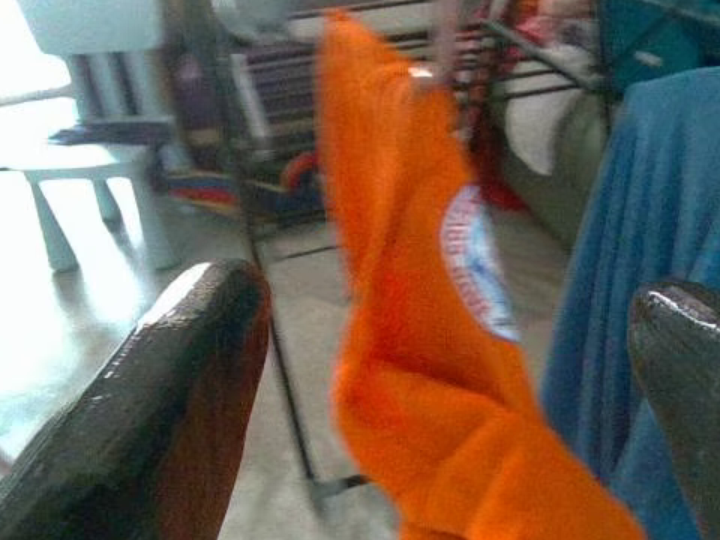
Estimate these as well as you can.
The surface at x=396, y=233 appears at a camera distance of 28.7 centimetres.
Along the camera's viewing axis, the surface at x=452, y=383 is 29.2 centimetres out.
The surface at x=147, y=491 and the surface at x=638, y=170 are 49.0 centimetres apart.
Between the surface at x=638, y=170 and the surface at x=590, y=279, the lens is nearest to the surface at x=638, y=170.
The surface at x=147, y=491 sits 6.3 centimetres from the camera.
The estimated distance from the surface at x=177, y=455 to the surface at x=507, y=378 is 21.3 centimetres.
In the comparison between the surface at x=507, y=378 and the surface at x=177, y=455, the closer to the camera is the surface at x=177, y=455.
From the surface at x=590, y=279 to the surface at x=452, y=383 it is 31.3 centimetres.
